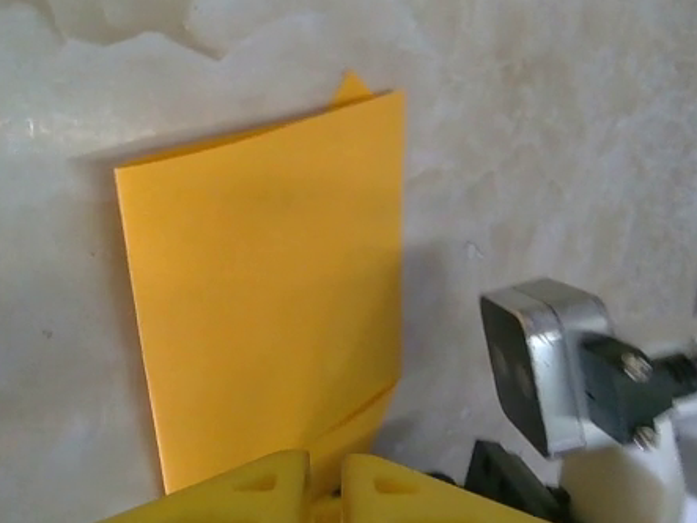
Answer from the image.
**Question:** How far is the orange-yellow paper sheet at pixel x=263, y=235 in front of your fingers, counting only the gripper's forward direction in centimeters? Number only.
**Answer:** 7.1

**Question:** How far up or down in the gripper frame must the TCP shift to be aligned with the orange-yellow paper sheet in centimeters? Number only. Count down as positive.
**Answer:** -0.9

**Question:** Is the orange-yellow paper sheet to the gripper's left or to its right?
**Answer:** left

